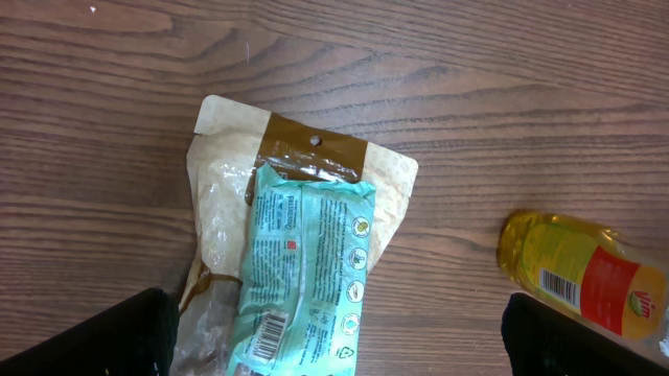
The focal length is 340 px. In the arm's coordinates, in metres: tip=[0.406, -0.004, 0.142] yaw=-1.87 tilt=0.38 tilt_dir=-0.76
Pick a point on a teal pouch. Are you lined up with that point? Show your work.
Teal pouch: at (309, 225)
Spot straight below the gripper: (301, 224)
Offset right in the image: about 0.005 m
Offset up in the image: about 0.000 m
Image right, in the arm's axes = (cos(yaw), sin(yaw)) = (cos(-1.87), sin(-1.87)) = (-0.295, -0.956)
Image up, in the arm's axes = (-sin(yaw), cos(yaw)) = (0.956, -0.295)
Move = offset right * image right + offset up * image up = 0.005 * (-0.295, -0.956) + 0.000 * (0.956, -0.295) = (-0.001, -0.005) m
New position = tip + move = (0.406, -0.004) + (-0.001, -0.005) = (0.405, -0.009) m
Length of the move = sqrt((-0.001)^2 + (-0.005)^2) = 0.005 m
Lined up (within 0.02 m)? 0.005 < 0.02, so yes
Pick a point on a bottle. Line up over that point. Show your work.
Bottle: at (566, 257)
Spot straight below the gripper: (301, 224)
Offset right in the image: about 0.168 m
Offset up in the image: about -0.022 m
Image right, in the arm's axes = (cos(yaw), sin(yaw)) = (cos(-1.87), sin(-1.87)) = (-0.295, -0.956)
Image up, in the arm's axes = (-sin(yaw), cos(yaw)) = (0.956, -0.295)
Move = offset right * image right + offset up * image up = 0.168 * (-0.295, -0.956) + (-0.022) * (0.956, -0.295) = (-0.071, -0.154) m
New position = tip + move = (0.406, -0.004) + (-0.071, -0.154) = (0.335, -0.158) m
Length of the move = sqrt((-0.071)^2 + (-0.154)^2) = 0.170 m
Lined up already (within 0.02 m)? 0.170 >= 0.02, so no
